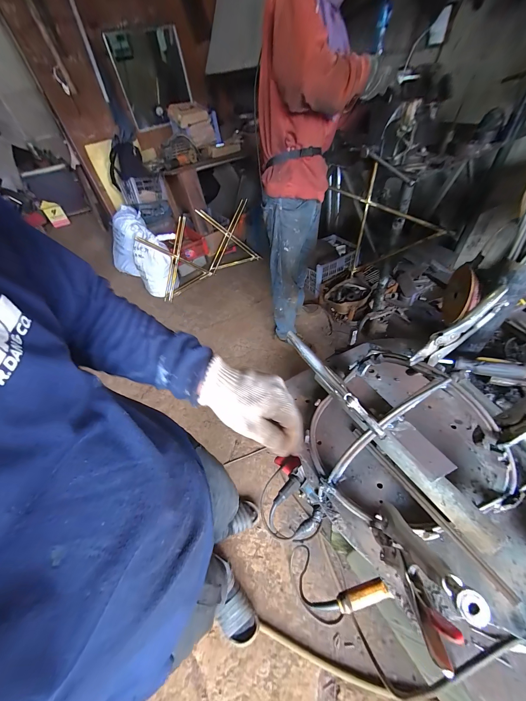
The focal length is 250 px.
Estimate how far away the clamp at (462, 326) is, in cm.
35.6
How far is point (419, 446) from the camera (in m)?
0.292
